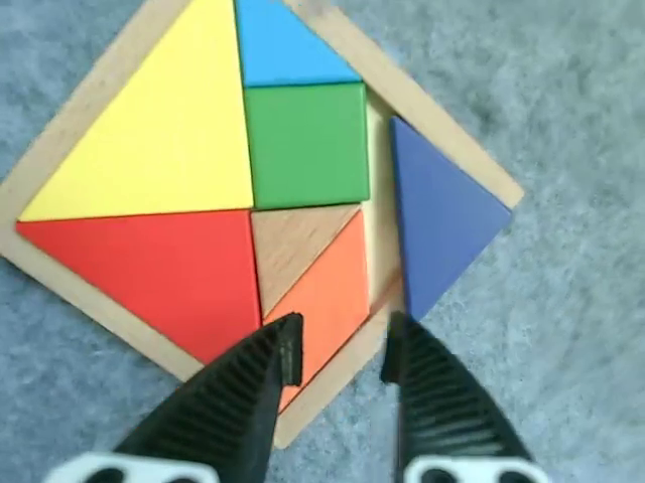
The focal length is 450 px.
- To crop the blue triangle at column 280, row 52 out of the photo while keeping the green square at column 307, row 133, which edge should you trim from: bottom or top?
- Top.
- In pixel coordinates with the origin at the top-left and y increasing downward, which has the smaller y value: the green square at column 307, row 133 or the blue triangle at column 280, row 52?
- The blue triangle.
